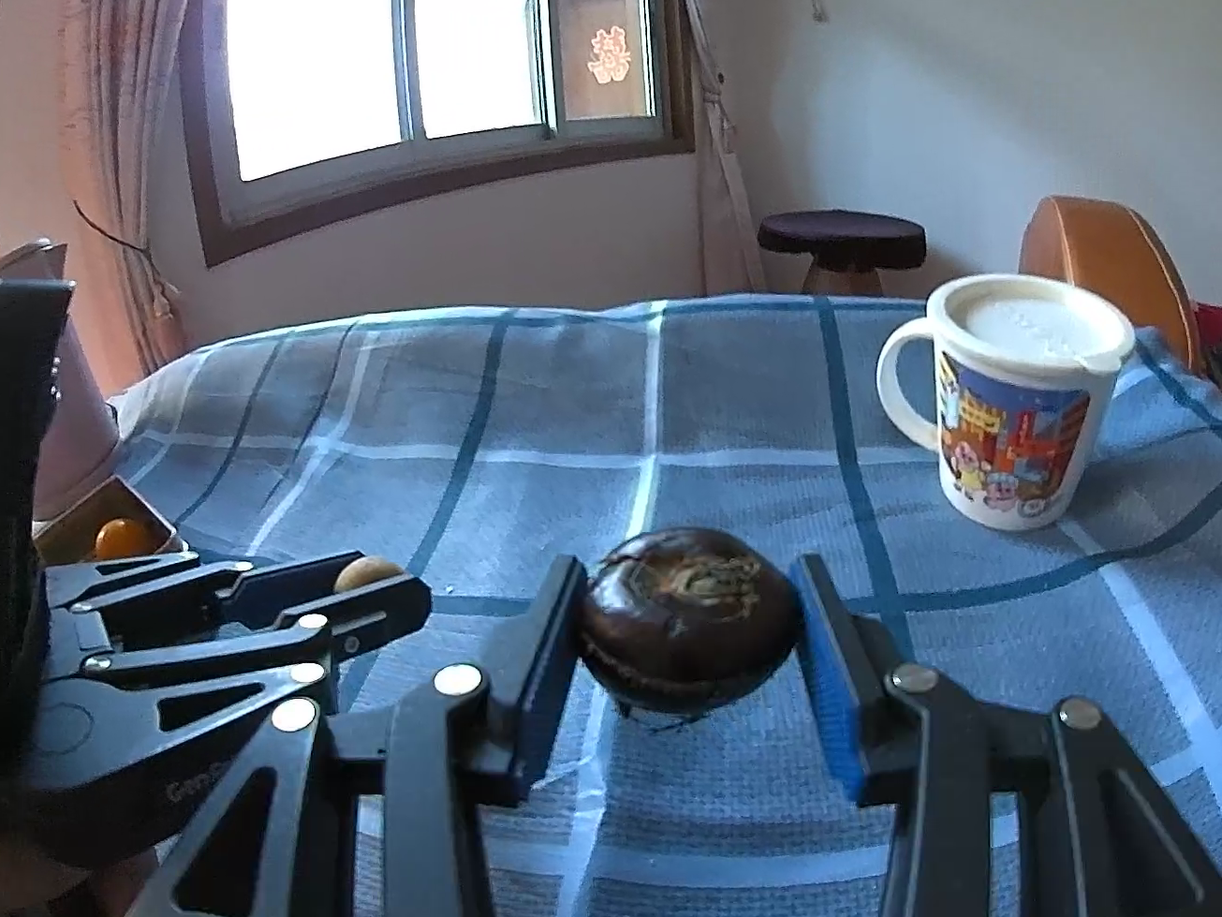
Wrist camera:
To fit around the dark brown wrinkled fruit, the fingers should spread 4 cm.
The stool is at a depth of 183 cm.
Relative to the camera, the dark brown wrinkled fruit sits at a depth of 10 cm.
